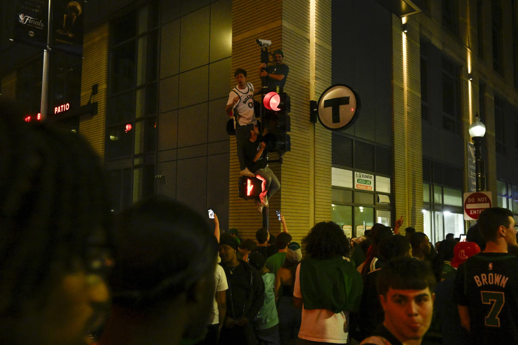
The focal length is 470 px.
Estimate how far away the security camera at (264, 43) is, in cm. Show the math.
Endpoints: (255, 41), (271, 43)
Physical size ≈ 32.1 cm
Size in pixels = sqrt((271 - 255)^2 + (43 - 41)^2) = 16 px
Depth = focal length * physical size / size in pixels = 470 * 32.1 / 16 = 942.9 cm
